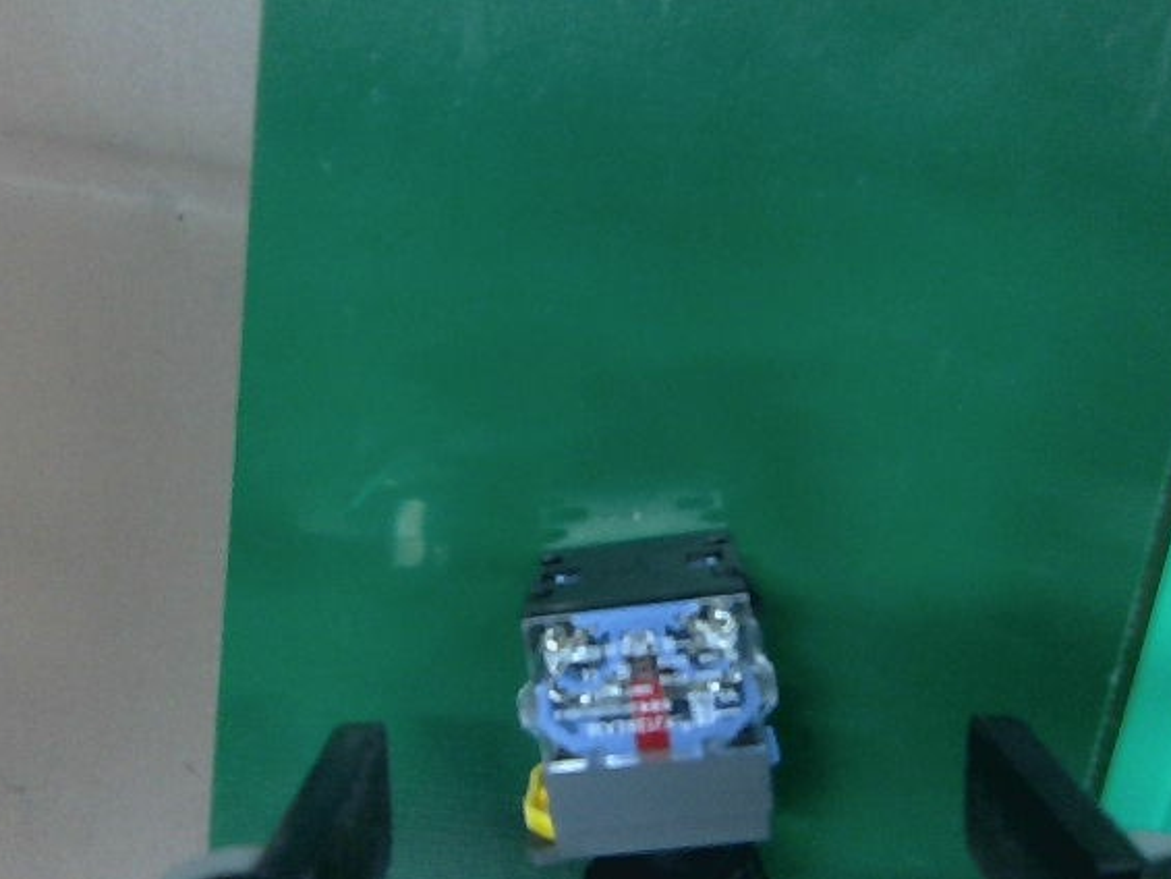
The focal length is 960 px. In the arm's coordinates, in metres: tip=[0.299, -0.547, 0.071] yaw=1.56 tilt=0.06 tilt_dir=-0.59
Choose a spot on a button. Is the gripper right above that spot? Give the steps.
Button: pixel (643, 687)
Going straight down, the gripper lands at: (674, 749)
Offset right in the picture ≈ -0.005 m
Offset up in the picture ≈ 0.018 m
Picture right, in the arm's axes = (cos(yaw), sin(yaw)) = (cos(1.56), sin(1.56)) = (0.011, 1.000)
Picture up, in the arm's axes = (-sin(yaw), cos(yaw)) = (-1.000, 0.011)
Move = offset right × picture right + offset up × picture up = -0.005 × (0.011, 1.000) + 0.018 × (-1.000, 0.011) = (-0.018, -0.005) m
Goal = tip + move = (0.299, -0.547) + (-0.018, -0.005) = (0.281, -0.552) m
Length of the move = √((-0.018)² + (-0.005)²) = 0.019 m
Lined up (within 0.02 m)? 0.019 < 0.02, so yes
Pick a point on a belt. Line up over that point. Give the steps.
Belt: pixel (763, 210)
Going straight down, the gripper lands at: (674, 749)
Offset right in the picture ≈ 0.014 m
Offset up in the picture ≈ 0.088 m
Picture right, in the arm's axes = (cos(yaw), sin(yaw)) = (cos(1.56), sin(1.56)) = (0.011, 1.000)
Picture up, in the arm's axes = (-sin(yaw), cos(yaw)) = (-1.000, 0.011)
Move = offset right × picture right + offset up × picture up = 0.014 × (0.011, 1.000) + 0.088 × (-1.000, 0.011) = (-0.088, 0.015) m
Goal = tip + move = (0.299, -0.547) + (-0.088, 0.015) = (0.211, -0.532) m
Length of the move = √((-0.088)² + 0.015²) = 0.089 m
Lined up already (within 0.02 m)? 0.089 ≥ 0.02, so no
